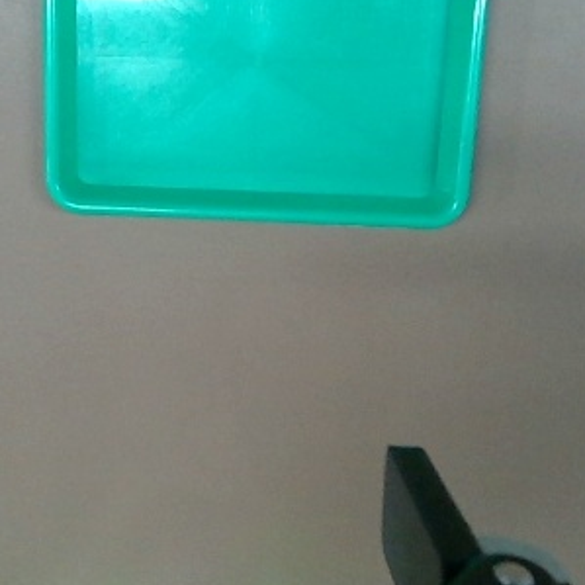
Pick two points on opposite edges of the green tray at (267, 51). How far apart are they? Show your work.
True size ≈ 33.4 cm
Edge pixels: (45, 52), (479, 60)
Size in pixels = √((479 − 45)² + (60 − 52)²) = 434 px
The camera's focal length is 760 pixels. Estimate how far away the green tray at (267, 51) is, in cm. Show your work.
Depth = focal length × true size ÷ size in pixels = 760 × 33.4 ÷ 434 = 58.5 cm
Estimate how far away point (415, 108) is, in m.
0.61
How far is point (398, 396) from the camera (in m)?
0.66
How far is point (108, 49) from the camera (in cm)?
61.2
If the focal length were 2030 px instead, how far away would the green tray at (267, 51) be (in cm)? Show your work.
Depth = focal length × true size ÷ size in pixels = 2030 × 33.4 ÷ 434 = 156.2 cm
